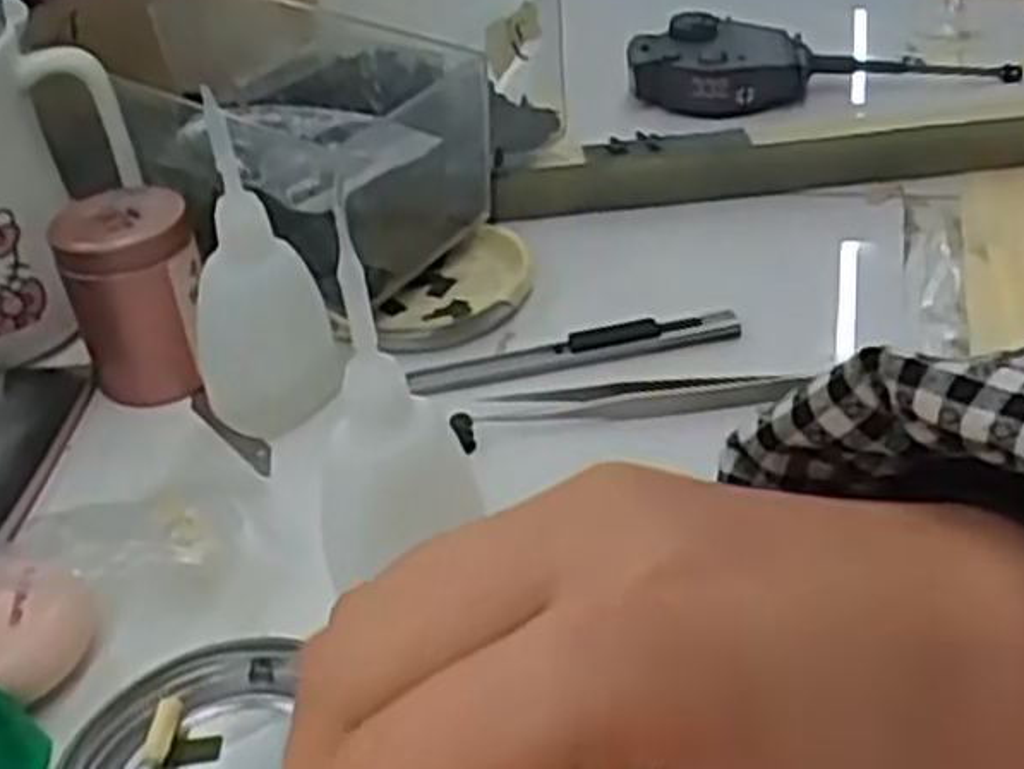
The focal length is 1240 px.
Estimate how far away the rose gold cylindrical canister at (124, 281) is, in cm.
43.1
